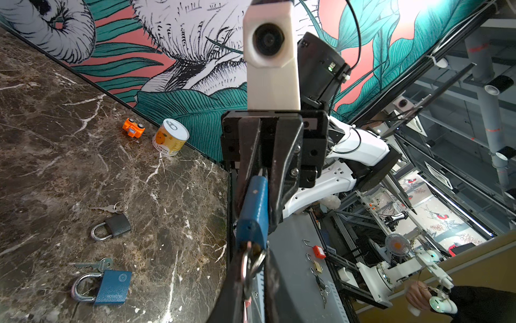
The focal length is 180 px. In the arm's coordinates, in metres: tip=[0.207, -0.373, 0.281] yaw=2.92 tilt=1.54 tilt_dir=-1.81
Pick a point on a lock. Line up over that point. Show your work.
Lock: at (253, 209)
Spot straight below the gripper: (251, 260)
Gap right in the image ≈ -0.016 m
Gap up in the image ≈ 0.008 m
Image right, in the arm's axes = (cos(yaw), sin(yaw)) = (cos(2.92), sin(2.92)) = (-0.976, 0.220)
Image up, in the arm's axes = (-sin(yaw), cos(yaw)) = (-0.220, -0.976)
Move = gap right × image right + gap up × image up = -0.016 × (-0.976, 0.220) + 0.008 × (-0.220, -0.976) = (0.014, -0.011) m
Target = tip + move = (0.207, -0.373) + (0.014, -0.011) = (0.221, -0.384) m
Length of the move = √(0.014² + (-0.011)²) = 0.018 m
Lined up already (within 0.02 m)? 0.018 < 0.02, so yes
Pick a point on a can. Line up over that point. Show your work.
Can: at (170, 136)
Spot straight below the gripper: (251, 260)
Gap right in the image ≈ -0.102 m
Gap up in the image ≈ 0.376 m
Image right, in the arm's axes = (cos(yaw), sin(yaw)) = (cos(2.92), sin(2.92)) = (-0.976, 0.220)
Image up, in the arm's axes = (-sin(yaw), cos(yaw)) = (-0.220, -0.976)
Move = gap right × image right + gap up × image up = -0.102 × (-0.976, 0.220) + 0.376 × (-0.220, -0.976) = (0.017, -0.389) m
Target = tip + move = (0.207, -0.373) + (0.017, -0.389) = (0.224, -0.762) m
Length of the move = √(0.017² + (-0.389)²) = 0.389 m
Lined up already (within 0.02 m)? 0.389 ≥ 0.02, so no
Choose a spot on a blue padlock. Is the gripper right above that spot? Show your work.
Blue padlock: at (109, 288)
Spot straight below the gripper: (251, 260)
Gap right in the image ≈ -0.039 m
Gap up in the image ≈ 0.076 m (as if seen from straight overhead; perspective puts the point's pixel below the landing spot)
Image right, in the arm's axes = (cos(yaw), sin(yaw)) = (cos(2.92), sin(2.92)) = (-0.976, 0.220)
Image up, in the arm's axes = (-sin(yaw), cos(yaw)) = (-0.220, -0.976)
Move = gap right × image right + gap up × image up = -0.039 × (-0.976, 0.220) + 0.076 × (-0.220, -0.976) = (0.021, -0.083) m
Target = tip + move = (0.207, -0.373) + (0.021, -0.083) = (0.228, -0.456) m
Length of the move = √(0.021² + (-0.083)²) = 0.086 m
Lined up (within 0.02 m)? 0.086 ≥ 0.02, so no
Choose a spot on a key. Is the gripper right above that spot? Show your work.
Key: at (104, 264)
Spot straight below the gripper: (251, 260)
Gap right in the image ≈ -0.061 m
Gap up in the image ≈ 0.105 m (as if seen from straight overhead; perspective puts the point's pixel below the landing spot)
Image right, in the arm's axes = (cos(yaw), sin(yaw)) = (cos(2.92), sin(2.92)) = (-0.976, 0.220)
Image up, in the arm's axes = (-sin(yaw), cos(yaw)) = (-0.220, -0.976)
Move = gap right × image right + gap up × image up = -0.061 × (-0.976, 0.220) + 0.105 × (-0.220, -0.976) = (0.036, -0.116) m
Target = tip + move = (0.207, -0.373) + (0.036, -0.116) = (0.243, -0.489) m
Length of the move = √(0.036² + (-0.116)²) = 0.121 m
Lined up (within 0.02 m)? 0.121 ≥ 0.02, so no
